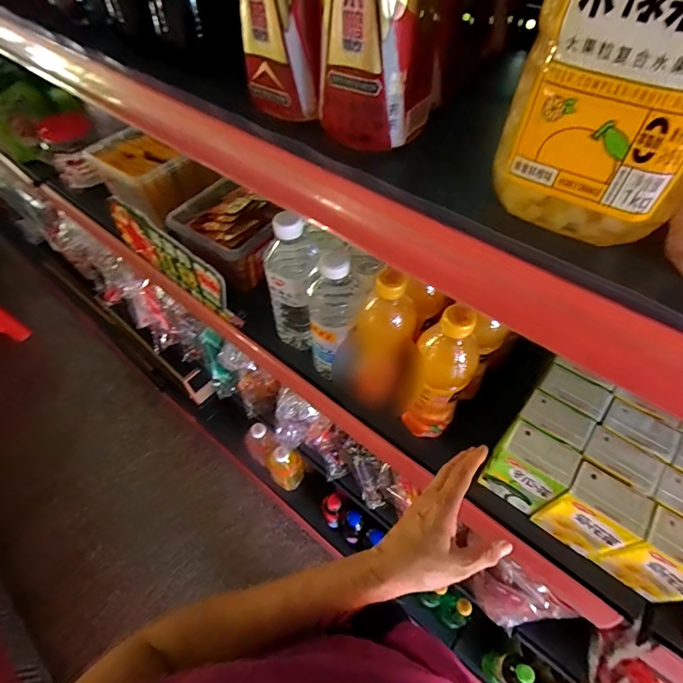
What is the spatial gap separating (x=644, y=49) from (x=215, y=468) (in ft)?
5.194

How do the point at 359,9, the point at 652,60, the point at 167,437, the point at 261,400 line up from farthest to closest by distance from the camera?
the point at 167,437 → the point at 261,400 → the point at 359,9 → the point at 652,60

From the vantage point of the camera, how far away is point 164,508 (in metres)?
1.480

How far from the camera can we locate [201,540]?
139.4cm

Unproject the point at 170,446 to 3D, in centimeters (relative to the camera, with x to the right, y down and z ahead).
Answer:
(-66.9, 41.2, 160.0)

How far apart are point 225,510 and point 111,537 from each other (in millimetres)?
418

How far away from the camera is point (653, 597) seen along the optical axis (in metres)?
0.406

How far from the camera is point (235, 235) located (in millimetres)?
609

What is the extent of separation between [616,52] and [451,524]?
357 mm

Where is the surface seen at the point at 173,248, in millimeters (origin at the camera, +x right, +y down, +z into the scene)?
(-250, -139, 608)

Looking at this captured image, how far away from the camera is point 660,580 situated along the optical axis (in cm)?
37.7

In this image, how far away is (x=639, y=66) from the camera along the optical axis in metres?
0.157

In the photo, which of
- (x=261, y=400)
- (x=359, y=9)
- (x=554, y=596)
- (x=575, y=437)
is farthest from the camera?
(x=261, y=400)

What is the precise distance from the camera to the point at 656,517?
36.6cm

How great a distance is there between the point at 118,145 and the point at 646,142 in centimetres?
87.5

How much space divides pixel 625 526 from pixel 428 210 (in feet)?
1.105

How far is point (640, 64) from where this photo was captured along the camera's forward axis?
0.156 meters

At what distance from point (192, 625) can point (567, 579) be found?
20.71 inches

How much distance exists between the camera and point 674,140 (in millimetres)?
165

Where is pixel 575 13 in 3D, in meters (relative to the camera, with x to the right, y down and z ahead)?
(0.091, -0.128, 0.159)

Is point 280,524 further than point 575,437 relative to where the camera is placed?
Yes

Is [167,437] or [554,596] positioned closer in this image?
[554,596]

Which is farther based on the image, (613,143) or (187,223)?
(187,223)
